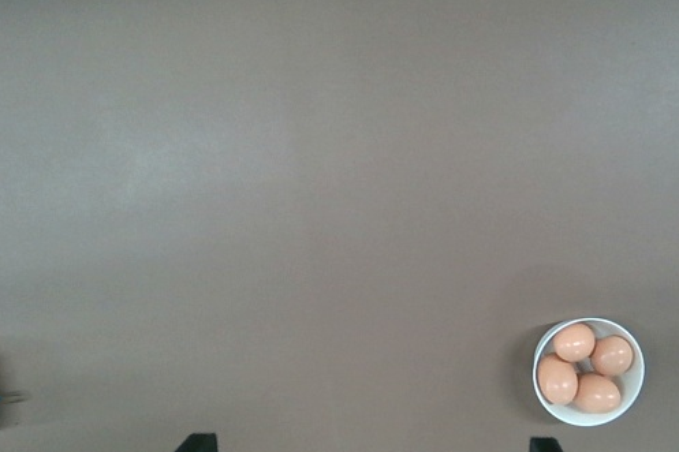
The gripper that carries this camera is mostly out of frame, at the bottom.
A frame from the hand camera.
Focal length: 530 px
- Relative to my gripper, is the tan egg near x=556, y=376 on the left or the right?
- Right
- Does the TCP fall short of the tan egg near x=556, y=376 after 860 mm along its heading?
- Nope
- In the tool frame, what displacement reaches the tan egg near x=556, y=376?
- Right by 166 mm / down by 112 mm / forward by 382 mm
